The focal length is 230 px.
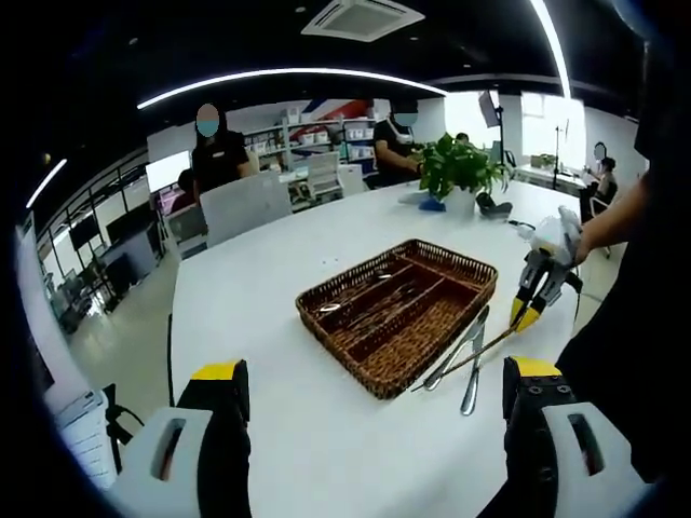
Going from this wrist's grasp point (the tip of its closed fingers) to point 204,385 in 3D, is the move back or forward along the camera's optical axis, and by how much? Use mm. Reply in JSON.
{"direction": "back", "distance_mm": 54}

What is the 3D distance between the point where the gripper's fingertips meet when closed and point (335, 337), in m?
0.27

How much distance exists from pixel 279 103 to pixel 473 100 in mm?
4786

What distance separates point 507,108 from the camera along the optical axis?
3.63 metres

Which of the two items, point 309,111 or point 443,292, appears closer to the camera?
point 443,292

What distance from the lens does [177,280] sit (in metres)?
0.62

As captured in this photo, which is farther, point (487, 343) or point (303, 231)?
point (303, 231)

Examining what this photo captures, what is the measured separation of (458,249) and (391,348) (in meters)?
0.39

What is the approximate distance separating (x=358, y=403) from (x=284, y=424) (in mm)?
109

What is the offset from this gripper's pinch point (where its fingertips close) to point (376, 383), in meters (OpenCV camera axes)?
(0.014, 0.098, 0.134)

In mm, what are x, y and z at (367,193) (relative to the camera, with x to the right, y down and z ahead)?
(2, -433, 1325)

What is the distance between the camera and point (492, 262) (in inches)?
21.30

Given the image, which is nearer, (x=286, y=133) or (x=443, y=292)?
(x=443, y=292)

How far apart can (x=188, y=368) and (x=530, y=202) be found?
1.59m

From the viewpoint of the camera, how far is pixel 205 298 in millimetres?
512

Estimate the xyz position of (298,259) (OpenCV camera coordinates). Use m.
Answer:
(-0.204, -0.018, 0.656)

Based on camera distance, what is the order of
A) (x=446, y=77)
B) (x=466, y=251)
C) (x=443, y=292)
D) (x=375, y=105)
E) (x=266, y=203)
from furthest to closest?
(x=375, y=105)
(x=446, y=77)
(x=266, y=203)
(x=466, y=251)
(x=443, y=292)

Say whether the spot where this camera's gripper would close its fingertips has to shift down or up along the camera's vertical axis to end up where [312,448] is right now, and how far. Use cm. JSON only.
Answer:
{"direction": "down", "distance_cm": 17.6}

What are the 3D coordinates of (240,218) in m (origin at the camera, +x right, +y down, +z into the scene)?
(-0.648, -0.240, 1.013)

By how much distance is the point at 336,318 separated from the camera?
1.292ft

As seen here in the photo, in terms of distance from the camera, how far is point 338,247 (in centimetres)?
69.8

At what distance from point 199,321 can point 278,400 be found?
32.5 cm

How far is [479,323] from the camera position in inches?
14.59

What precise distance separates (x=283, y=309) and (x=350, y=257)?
25.0 centimetres

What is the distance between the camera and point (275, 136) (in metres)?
4.61

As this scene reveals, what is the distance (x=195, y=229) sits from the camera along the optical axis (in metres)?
1.41

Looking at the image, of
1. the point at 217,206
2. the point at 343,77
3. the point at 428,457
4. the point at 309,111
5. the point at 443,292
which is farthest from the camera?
the point at 309,111
